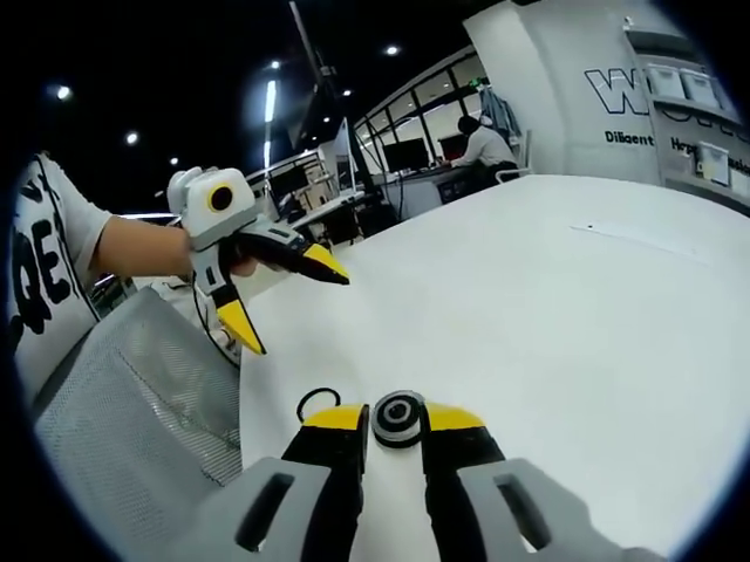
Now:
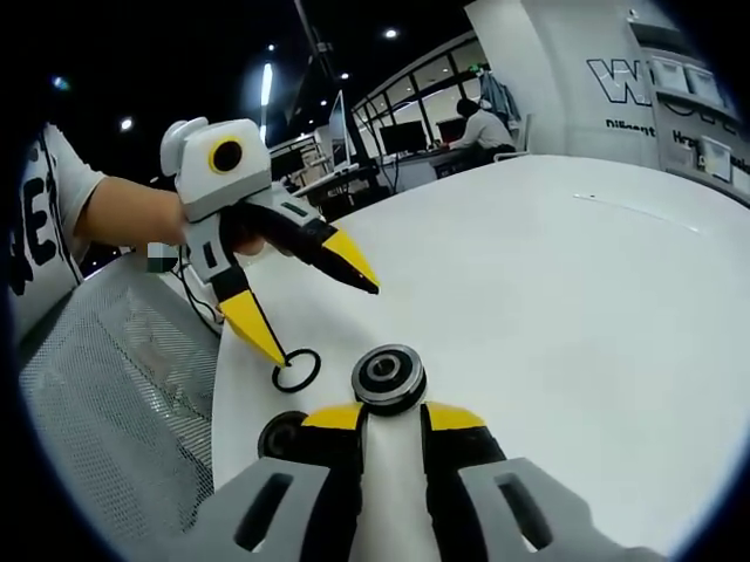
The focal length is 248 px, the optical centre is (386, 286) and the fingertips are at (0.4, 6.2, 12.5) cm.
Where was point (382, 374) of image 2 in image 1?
[396, 416]
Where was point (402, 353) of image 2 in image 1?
[411, 397]
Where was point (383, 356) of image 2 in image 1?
[397, 401]
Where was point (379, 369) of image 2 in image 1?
[393, 412]
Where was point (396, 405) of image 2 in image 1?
[408, 440]
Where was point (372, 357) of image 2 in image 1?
[387, 402]
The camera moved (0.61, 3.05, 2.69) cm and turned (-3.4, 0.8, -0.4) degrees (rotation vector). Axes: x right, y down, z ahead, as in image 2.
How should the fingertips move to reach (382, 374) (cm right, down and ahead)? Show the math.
Same point in image 1: (396, 416)
Lens distortion: too large to triangulate
Depth ≈ 13.1 cm
Right of the camera ≈ -0.2 cm
Down from the camera ≈ 4.8 cm
From the fingertips = (right, down, depth) − fingertips = (-0.2, 4.8, 13.1) − (0.4, 6.2, 12.5) = (-0.6, -1.4, 0.6) cm
Between the fingers? maybe
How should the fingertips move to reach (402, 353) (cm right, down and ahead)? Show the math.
Same point in image 1: (411, 397)
Lens distortion: too large to triangulate
Depth ≈ 13.9 cm
Right of the camera = (x − centre x) × depth ÷ focal length = (402 − 386) × 13.9 ÷ 248 = 0.9 cm
Down from the camera = (y − centre y) × depth ÷ focal length = (353 − 286) × 13.9 ÷ 248 = 3.8 cm
From the fingertips = (right, down, depth) − fingertips = (0.9, 3.8, 13.9) − (0.4, 6.2, 12.5) = (0.5, -2.4, 1.4) cm
Between the fingers? no
